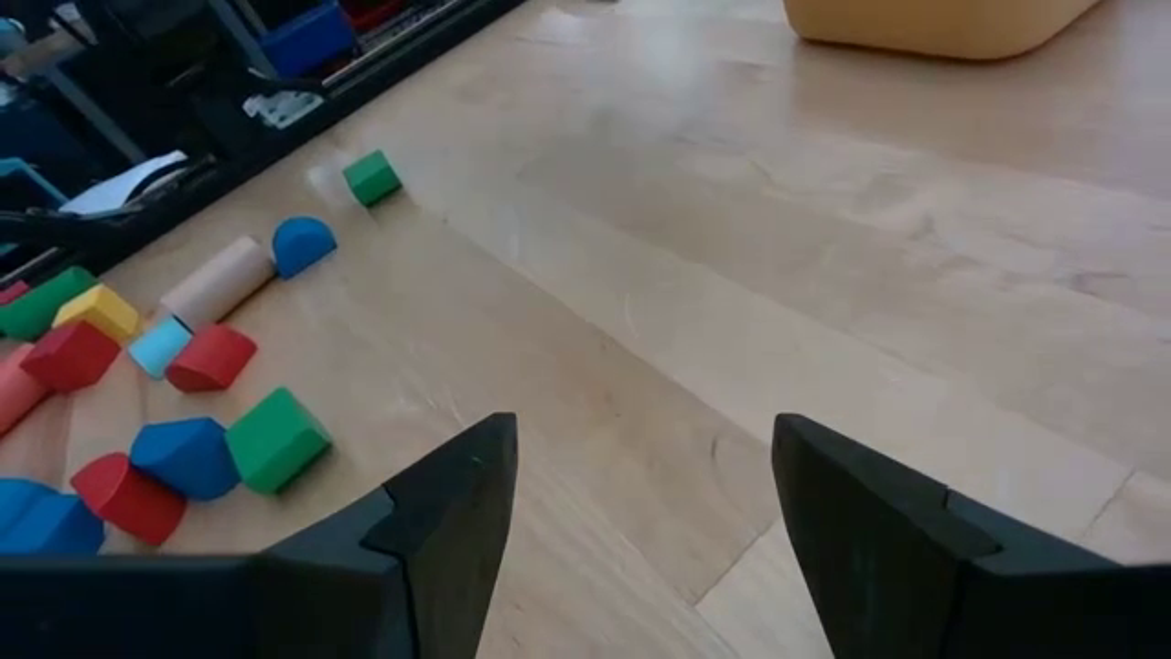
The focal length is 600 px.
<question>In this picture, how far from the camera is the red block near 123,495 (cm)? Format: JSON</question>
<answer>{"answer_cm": 22.6}</answer>
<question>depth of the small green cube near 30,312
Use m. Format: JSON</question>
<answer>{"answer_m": 0.432}</answer>
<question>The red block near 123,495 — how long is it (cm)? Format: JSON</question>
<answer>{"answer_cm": 4.2}</answer>
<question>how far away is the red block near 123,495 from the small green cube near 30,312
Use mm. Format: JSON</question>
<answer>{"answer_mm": 319}</answer>
